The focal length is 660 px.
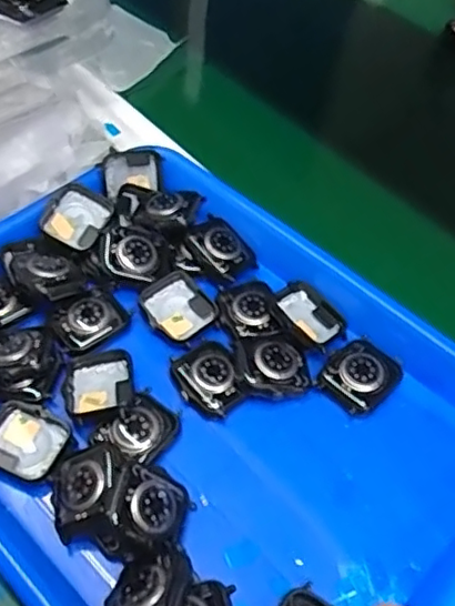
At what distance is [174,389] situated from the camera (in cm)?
36.6

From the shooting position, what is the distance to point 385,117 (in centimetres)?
173.7

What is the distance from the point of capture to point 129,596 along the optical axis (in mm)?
288

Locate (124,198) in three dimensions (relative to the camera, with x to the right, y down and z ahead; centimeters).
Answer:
(-7.0, -7.1, 44.3)

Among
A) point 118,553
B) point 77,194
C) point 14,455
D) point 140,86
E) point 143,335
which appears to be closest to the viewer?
point 118,553

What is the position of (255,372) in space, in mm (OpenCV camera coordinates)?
(15, 38, 364)

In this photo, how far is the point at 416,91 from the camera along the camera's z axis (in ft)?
5.471

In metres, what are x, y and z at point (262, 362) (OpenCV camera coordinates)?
(0.019, 0.033, 0.367)

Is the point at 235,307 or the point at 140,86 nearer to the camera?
the point at 235,307

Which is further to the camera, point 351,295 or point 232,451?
point 351,295

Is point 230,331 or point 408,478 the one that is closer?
point 408,478

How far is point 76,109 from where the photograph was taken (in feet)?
1.404

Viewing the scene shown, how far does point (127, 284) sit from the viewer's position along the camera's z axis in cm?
40.5

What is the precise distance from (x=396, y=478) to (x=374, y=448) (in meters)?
0.019

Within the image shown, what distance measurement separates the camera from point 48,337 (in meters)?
0.380

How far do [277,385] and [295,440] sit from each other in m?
0.031

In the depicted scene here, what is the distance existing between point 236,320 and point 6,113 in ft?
0.594

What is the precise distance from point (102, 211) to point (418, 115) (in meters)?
1.453

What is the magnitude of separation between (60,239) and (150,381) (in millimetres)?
116

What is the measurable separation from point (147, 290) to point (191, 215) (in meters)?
0.059

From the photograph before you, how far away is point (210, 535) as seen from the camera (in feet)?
1.066

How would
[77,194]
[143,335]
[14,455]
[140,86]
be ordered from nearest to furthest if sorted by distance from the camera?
[14,455] → [143,335] → [77,194] → [140,86]

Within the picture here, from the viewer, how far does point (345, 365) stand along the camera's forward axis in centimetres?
37.3
